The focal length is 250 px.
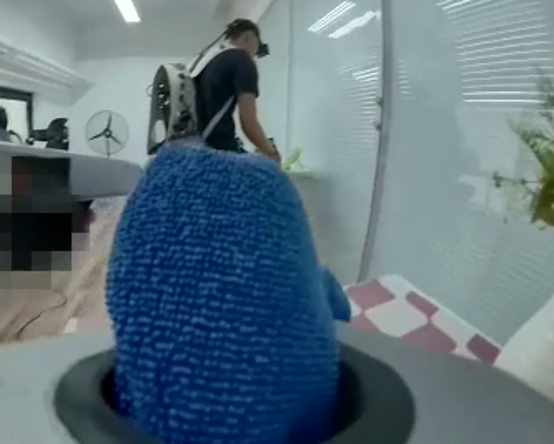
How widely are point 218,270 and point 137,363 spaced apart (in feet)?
0.109

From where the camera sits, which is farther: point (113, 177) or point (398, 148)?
point (398, 148)

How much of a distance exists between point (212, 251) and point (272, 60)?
2.743 m

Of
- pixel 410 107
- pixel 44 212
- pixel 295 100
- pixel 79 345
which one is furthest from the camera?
pixel 295 100

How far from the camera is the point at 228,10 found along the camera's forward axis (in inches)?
129.35

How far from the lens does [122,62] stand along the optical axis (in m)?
3.179

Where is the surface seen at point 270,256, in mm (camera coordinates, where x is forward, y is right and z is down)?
(70, -2, 10)

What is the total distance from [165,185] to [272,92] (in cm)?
261.0

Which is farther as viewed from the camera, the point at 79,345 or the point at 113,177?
the point at 113,177

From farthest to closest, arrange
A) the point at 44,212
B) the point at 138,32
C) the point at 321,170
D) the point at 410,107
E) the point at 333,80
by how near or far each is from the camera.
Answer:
the point at 138,32
the point at 321,170
the point at 333,80
the point at 410,107
the point at 44,212

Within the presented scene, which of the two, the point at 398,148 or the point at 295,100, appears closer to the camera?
the point at 398,148

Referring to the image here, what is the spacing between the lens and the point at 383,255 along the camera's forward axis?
1.126m

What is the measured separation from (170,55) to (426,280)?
4.560m

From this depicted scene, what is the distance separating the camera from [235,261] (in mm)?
66

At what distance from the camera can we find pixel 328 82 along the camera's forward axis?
1393mm

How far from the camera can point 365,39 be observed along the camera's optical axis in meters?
1.022

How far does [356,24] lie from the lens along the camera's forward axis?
41.43 inches

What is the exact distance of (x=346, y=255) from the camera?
1.381m

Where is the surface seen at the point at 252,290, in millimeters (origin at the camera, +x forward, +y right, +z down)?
(66, -6, 18)

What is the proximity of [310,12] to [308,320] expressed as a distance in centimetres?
206.3

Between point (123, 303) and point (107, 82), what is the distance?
4.754 metres

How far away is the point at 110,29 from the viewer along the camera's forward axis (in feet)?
9.670

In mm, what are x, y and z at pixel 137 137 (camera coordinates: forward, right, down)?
(3473, -2224, -1330)
